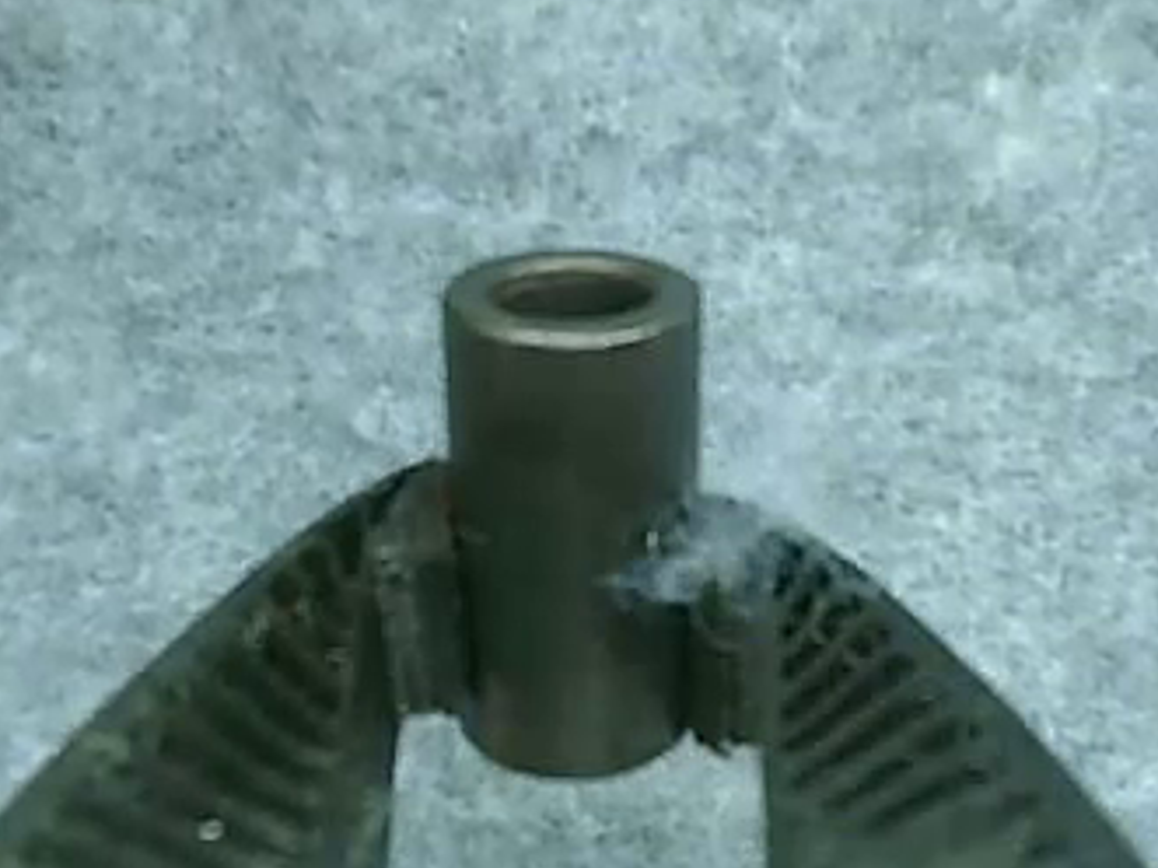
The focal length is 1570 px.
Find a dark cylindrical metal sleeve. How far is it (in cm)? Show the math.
Location: (575, 425)
Endpoints: (572, 253), (572, 775)
Size in pixels = 775 - 253 = 522 px
Physical size ≈ 3.8 cm
Depth = focal length * physical size / size in pixels = 1570 * 3.8 / 522 = 11.4 cm
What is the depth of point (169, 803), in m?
0.088
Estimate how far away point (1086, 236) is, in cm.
15.9
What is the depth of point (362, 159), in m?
0.159
